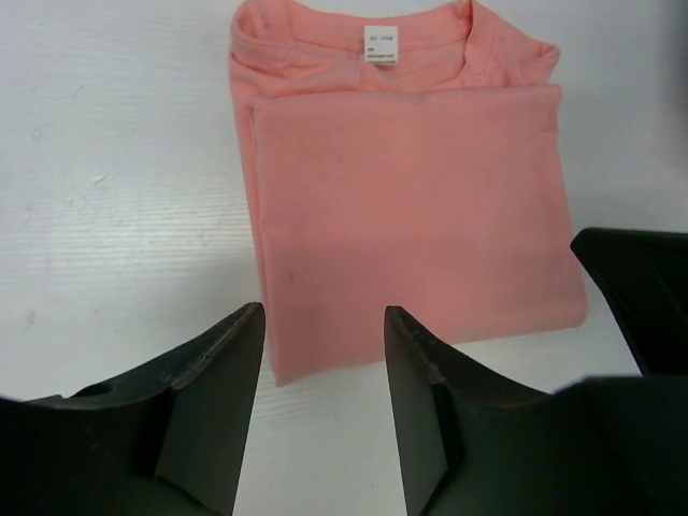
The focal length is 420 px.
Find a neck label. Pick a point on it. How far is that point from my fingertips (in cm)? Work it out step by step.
Where the fingertips would meet: pixel (323, 312), depth ≈ 14.9 cm
Neck label: pixel (380, 45), depth ≈ 29.1 cm
Ahead = object depth − fingertip depth = 29.1 − 14.9 = 14.2 cm
Right of the fingertips ≈ 3.4 cm
Down from the fingertips ≈ -16.9 cm
Total distance = √(ahead² + right² + down²) = √(14.2² + 3.4² + (-16.9)²) = 22.3 cm
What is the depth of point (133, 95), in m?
0.266
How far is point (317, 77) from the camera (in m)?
0.276
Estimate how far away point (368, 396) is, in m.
0.310
